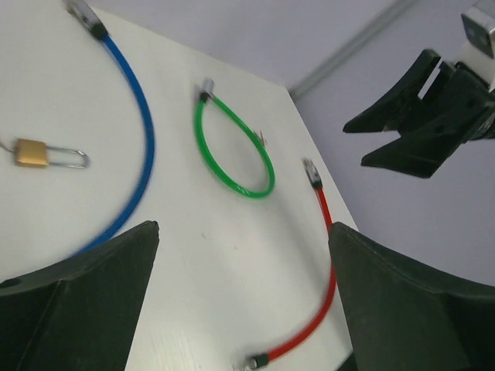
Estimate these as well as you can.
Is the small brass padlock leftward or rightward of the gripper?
Left.
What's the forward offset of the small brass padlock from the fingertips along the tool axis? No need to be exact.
149 millimetres.
